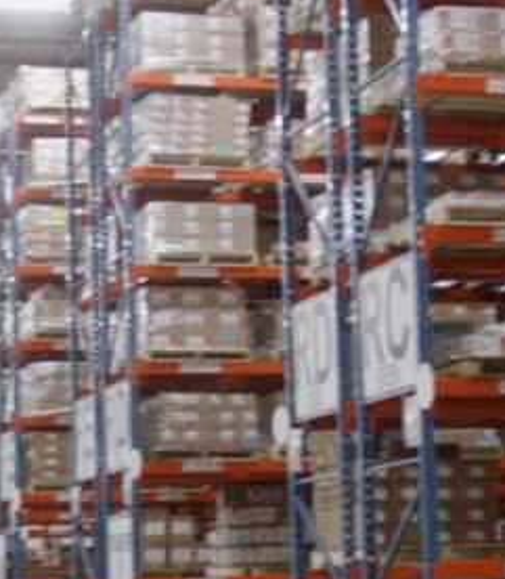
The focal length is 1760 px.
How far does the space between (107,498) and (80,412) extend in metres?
1.00

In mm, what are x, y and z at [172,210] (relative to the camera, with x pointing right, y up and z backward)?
(-614, 605, -13605)

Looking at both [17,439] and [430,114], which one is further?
[17,439]

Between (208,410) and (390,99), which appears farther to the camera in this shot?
(208,410)

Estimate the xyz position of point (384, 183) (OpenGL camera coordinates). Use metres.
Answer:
(0.71, 0.57, -9.53)

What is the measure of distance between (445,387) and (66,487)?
9.30 meters

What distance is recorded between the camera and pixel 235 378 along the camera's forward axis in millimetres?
14663

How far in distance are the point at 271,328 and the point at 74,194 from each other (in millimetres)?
2812

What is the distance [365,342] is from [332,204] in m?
0.85

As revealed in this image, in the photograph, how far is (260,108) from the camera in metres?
14.9

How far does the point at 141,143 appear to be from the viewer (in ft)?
45.5

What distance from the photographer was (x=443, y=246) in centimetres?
916

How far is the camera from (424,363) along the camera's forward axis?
8.62m

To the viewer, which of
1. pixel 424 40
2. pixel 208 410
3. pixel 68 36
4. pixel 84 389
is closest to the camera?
pixel 424 40

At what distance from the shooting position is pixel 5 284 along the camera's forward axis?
1863 cm

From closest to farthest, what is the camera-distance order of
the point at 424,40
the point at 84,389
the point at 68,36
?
the point at 424,40 < the point at 84,389 < the point at 68,36

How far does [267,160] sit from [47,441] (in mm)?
4991

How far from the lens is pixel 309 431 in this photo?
10788mm

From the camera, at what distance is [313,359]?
10.1 m

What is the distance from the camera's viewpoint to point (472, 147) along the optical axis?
1047 cm

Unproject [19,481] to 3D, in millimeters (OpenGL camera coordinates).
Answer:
(-2327, -1918, -17535)

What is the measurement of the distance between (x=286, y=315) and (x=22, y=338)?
747cm

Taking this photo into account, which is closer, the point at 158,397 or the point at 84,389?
the point at 158,397
